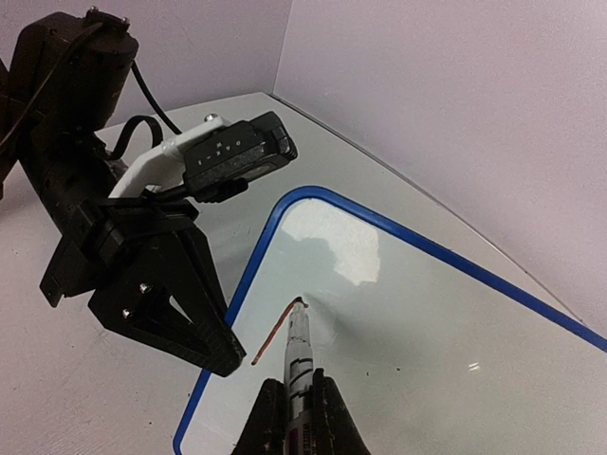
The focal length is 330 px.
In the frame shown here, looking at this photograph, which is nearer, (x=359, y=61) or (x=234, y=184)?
(x=234, y=184)

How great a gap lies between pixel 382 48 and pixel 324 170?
26.8 cm

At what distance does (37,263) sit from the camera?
284 millimetres

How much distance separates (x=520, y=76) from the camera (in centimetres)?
38.6

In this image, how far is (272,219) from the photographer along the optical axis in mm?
150

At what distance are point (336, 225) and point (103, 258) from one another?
10.5cm

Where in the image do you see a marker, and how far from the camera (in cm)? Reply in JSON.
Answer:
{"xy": [299, 352], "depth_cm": 10.5}

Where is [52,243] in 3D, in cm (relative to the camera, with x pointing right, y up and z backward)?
(-28.4, -1.8, -30.8)

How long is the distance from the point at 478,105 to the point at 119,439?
0.63 metres

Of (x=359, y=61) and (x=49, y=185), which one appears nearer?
(x=49, y=185)

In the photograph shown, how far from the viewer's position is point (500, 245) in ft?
1.70

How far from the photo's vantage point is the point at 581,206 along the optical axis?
38.1cm

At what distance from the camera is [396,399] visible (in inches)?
5.41

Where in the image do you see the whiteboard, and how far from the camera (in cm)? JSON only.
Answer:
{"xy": [427, 314], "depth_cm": 13.2}

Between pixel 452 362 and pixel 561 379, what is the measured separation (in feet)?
0.20

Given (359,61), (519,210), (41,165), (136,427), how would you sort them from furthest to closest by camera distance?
(359,61) → (519,210) → (136,427) → (41,165)

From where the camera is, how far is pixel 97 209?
0.13m

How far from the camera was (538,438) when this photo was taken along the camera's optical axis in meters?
0.11

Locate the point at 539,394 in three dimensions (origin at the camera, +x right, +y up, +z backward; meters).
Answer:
(0.119, -0.082, -0.115)
